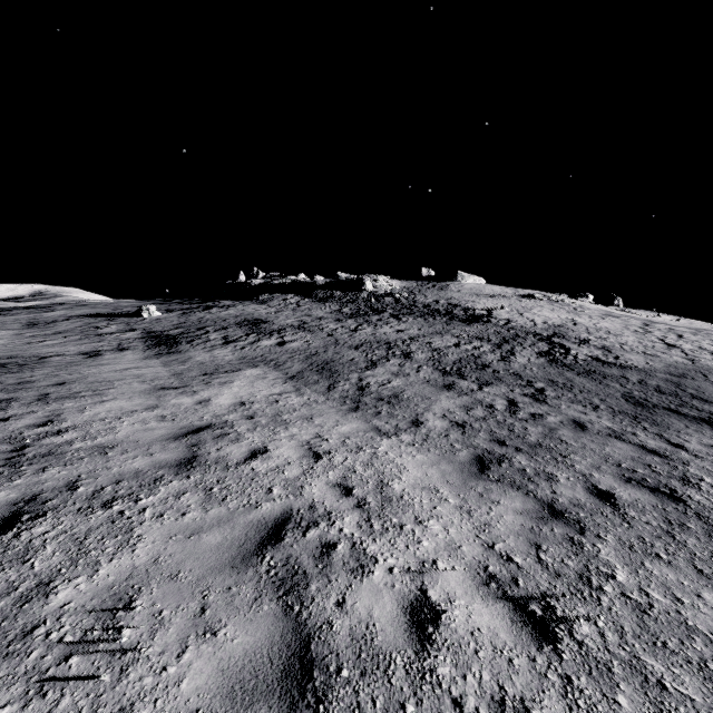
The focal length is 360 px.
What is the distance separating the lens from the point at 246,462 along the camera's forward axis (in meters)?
6.05

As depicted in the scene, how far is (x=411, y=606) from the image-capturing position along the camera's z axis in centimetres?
335

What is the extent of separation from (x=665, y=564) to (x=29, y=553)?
7054 millimetres

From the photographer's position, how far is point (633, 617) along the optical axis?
3395 millimetres

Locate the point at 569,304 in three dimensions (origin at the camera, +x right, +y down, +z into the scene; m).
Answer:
(25.71, -6.24, 42.97)

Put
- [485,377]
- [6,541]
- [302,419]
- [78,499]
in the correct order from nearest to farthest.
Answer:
[6,541]
[78,499]
[302,419]
[485,377]

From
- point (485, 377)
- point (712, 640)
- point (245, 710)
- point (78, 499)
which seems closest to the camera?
point (245, 710)

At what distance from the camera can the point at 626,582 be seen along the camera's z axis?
385 centimetres

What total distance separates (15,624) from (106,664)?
994 millimetres

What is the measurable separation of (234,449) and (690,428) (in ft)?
37.5

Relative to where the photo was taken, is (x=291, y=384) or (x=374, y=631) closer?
(x=374, y=631)

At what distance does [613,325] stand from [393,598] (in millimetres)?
31096

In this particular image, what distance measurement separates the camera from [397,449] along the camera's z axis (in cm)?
725

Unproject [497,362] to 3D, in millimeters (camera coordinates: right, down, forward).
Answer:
(6393, 278, 16172)

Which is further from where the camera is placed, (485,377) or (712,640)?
(485,377)

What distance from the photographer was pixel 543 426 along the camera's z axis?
8977 mm

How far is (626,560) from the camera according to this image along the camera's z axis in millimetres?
4188

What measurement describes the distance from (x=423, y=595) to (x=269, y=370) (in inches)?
468

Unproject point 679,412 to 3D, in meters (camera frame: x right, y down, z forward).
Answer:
(9.49, 1.65, 10.48)

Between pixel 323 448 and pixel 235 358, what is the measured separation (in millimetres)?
10846

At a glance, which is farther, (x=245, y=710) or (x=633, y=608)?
(x=633, y=608)

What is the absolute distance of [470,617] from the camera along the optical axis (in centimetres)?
328

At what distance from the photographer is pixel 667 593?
3.71 metres
